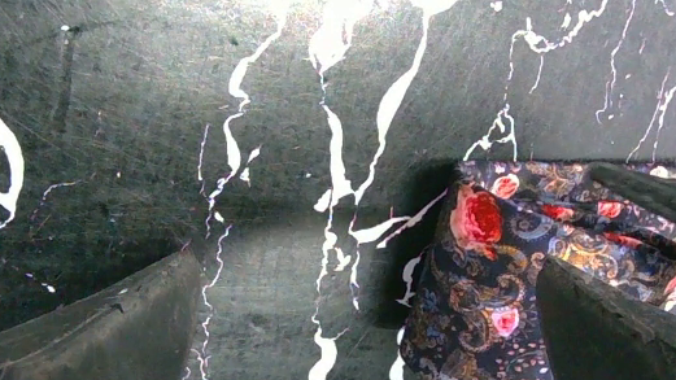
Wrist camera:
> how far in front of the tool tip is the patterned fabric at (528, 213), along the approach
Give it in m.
Something like 0.017 m.
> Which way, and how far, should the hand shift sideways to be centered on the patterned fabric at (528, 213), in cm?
4.6 cm right.
